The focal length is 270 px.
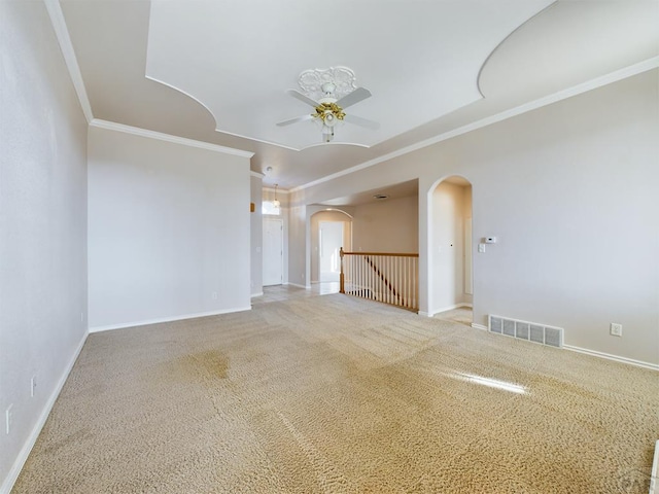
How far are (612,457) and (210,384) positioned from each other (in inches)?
109

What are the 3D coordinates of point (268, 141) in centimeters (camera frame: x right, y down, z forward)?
(-101, -174, 439)

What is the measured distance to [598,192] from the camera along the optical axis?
280cm

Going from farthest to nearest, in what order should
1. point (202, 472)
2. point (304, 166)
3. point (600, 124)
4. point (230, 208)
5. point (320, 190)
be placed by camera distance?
1. point (320, 190)
2. point (304, 166)
3. point (230, 208)
4. point (600, 124)
5. point (202, 472)

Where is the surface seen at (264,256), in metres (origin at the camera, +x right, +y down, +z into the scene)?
(-1.97, 0.29, 8.02)

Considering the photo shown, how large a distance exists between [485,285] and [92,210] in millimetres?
5525

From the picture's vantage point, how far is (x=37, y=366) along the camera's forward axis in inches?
67.8

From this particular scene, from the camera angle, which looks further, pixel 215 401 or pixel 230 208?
pixel 230 208

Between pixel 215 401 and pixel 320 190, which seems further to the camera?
pixel 320 190

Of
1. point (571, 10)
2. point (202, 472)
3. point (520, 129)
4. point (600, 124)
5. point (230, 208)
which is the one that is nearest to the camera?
point (202, 472)

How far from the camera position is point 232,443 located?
5.37ft

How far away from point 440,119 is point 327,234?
7184 millimetres

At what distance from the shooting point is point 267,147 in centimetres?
465

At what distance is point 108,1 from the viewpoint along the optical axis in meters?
1.86

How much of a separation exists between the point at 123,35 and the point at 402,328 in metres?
4.33

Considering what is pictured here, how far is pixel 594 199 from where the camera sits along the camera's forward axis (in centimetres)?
283

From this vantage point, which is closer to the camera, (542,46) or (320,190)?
(542,46)

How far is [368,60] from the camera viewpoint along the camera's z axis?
245 centimetres

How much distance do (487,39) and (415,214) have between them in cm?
445

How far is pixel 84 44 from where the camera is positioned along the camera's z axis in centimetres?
226

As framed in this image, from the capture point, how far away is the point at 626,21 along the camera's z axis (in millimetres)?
2033

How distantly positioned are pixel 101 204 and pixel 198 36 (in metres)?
2.86

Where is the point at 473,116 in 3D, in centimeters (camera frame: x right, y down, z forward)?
(192, -174, 355)
